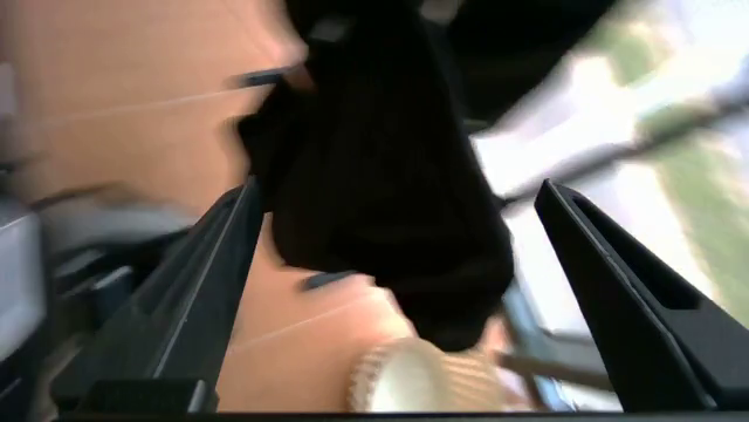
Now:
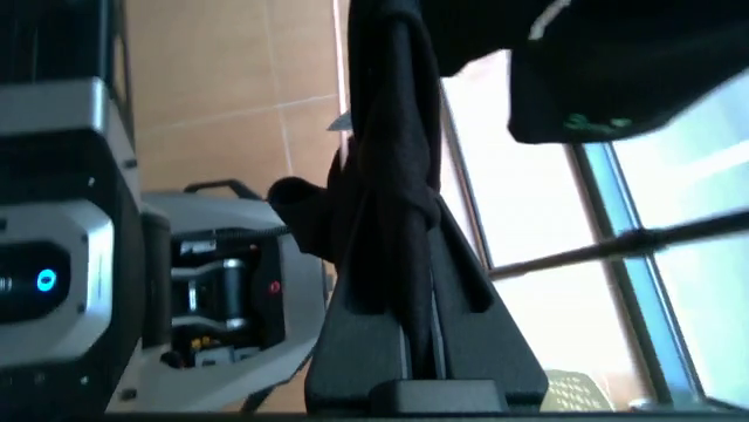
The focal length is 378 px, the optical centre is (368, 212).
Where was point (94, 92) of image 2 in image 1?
out of view
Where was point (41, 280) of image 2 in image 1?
out of view
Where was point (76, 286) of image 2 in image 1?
out of view
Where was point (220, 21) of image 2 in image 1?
out of view
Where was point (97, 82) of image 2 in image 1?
out of view
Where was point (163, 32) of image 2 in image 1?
out of view
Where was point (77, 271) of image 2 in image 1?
out of view
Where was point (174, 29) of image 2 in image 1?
out of view
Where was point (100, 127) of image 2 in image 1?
out of view
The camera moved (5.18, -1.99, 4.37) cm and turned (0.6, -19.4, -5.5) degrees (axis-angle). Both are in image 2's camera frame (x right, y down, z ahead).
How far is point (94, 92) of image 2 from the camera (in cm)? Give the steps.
In image 1: out of view, so can't triangulate
Estimated depth ≈ 35.7 cm
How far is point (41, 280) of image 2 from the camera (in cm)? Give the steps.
In image 1: out of view, so can't triangulate
Estimated depth ≈ 33.6 cm
